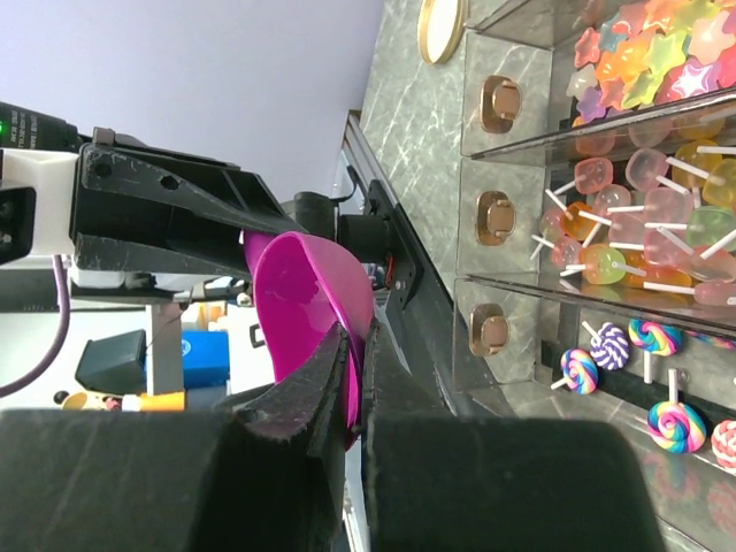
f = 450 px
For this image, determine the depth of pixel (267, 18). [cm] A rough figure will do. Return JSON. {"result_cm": 64}
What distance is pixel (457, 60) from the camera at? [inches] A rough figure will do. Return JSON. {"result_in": 17}
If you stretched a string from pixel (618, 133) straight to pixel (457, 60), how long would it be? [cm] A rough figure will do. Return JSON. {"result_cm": 27}
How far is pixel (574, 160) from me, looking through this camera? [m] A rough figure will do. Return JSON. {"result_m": 0.29}
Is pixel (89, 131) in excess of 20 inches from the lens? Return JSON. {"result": true}
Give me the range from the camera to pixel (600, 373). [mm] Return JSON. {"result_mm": 270}
